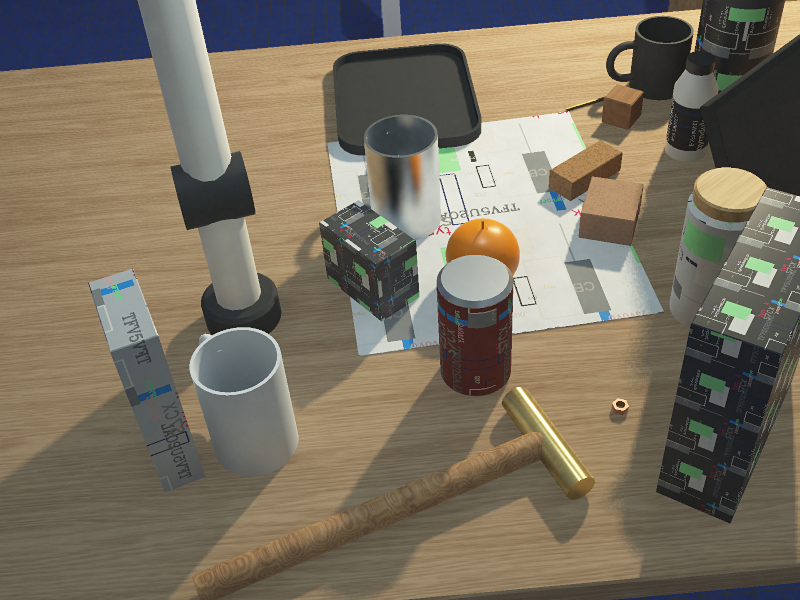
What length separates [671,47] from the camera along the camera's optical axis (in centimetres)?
118.0

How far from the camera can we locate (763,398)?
2.253 ft

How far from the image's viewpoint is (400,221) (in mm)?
1046

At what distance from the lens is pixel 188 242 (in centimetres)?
108.8

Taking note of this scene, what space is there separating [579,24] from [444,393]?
2.290ft

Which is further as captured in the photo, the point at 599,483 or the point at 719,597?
the point at 719,597

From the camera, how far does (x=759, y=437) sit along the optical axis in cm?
74.1

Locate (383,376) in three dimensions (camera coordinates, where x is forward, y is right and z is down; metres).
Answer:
(0.929, -0.016, 0.072)

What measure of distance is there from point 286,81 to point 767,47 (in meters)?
0.603

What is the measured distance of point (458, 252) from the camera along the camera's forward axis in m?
0.964

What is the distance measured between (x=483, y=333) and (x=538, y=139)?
1.376 feet

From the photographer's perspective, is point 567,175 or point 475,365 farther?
point 567,175

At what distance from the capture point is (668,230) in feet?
3.458

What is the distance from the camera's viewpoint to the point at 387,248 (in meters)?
0.941

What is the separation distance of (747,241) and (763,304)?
0.067 m

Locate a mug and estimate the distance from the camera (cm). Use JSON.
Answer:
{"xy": [655, 57], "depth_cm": 119.3}

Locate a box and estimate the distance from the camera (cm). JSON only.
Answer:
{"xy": [737, 363], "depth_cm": 67.9}

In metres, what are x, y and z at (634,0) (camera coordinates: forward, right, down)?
(3.232, 0.771, -0.984)

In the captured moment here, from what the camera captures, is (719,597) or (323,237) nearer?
(323,237)
